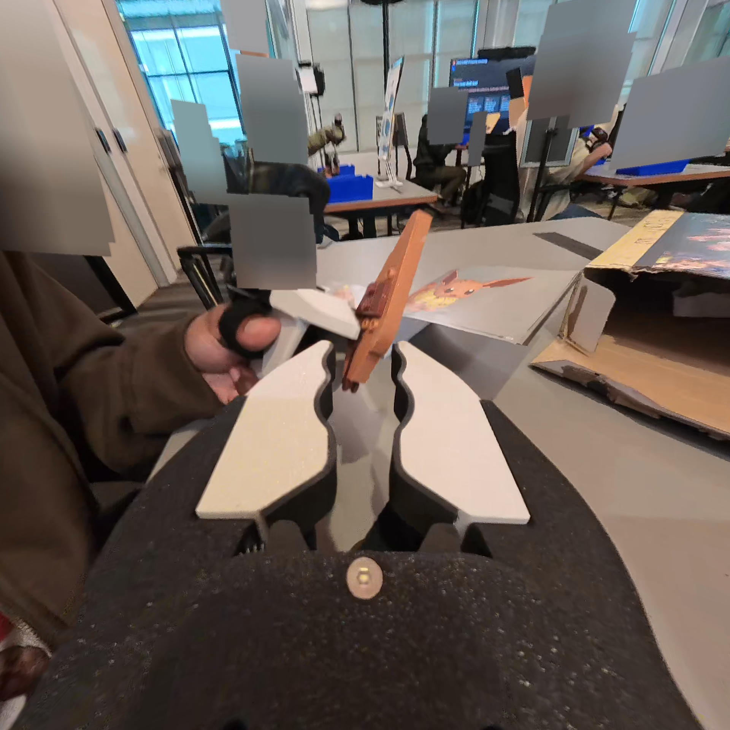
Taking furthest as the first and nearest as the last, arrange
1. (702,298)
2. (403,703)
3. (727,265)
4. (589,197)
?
1. (589,197)
2. (702,298)
3. (727,265)
4. (403,703)

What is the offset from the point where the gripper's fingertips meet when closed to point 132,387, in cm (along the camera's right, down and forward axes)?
(-18.6, 2.7, 10.1)

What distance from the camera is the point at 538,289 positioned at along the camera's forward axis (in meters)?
0.26

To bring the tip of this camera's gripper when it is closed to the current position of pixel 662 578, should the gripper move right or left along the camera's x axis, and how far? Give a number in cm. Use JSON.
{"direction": "right", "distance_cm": 15.0}

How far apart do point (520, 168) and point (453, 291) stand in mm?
2124

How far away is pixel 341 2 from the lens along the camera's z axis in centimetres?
454.2

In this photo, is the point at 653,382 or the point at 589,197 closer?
the point at 653,382

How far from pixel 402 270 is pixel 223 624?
0.402 feet

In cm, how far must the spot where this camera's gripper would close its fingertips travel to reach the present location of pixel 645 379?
27.3

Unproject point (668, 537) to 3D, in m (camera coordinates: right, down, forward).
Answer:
(0.166, 0.094, 0.168)

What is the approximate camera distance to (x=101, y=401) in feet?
0.85

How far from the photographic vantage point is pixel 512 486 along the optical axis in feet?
0.23

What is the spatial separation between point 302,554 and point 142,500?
0.125ft

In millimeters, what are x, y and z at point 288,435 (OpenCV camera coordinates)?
(-20, 19, 81)

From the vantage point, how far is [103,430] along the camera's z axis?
25.5 centimetres

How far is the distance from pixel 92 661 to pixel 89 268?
2.477ft

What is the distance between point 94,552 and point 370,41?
7024mm

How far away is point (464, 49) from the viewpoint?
4855 millimetres

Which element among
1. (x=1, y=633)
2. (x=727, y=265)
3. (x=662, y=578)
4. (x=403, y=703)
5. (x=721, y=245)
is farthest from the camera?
(x=721, y=245)

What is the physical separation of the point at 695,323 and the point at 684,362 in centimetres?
8.9

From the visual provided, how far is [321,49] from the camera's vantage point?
4.85m

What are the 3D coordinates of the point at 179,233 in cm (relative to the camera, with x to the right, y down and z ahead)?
(-207.9, -147.0, 342.8)

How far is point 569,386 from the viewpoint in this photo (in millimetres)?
268

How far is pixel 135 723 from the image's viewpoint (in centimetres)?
3.6

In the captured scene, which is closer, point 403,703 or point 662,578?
point 403,703

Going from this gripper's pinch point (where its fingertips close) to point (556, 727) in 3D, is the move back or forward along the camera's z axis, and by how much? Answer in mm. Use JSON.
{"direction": "back", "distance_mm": 107}

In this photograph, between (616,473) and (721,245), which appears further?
(721,245)
